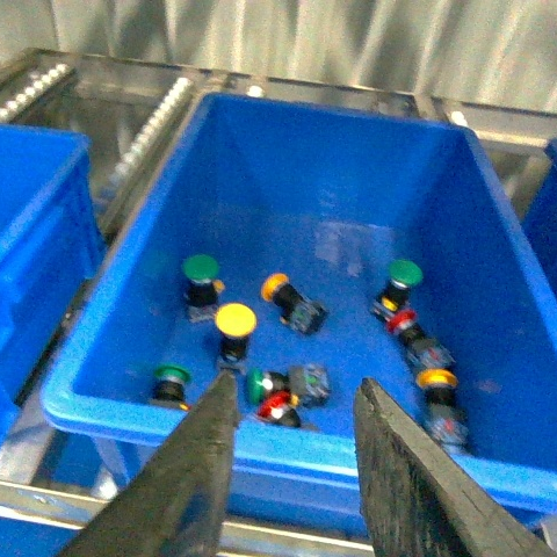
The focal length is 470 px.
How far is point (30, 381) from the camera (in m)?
0.44
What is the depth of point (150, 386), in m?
0.44
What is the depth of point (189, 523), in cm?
6.1
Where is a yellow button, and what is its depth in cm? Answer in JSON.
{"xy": [236, 319], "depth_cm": 46.0}
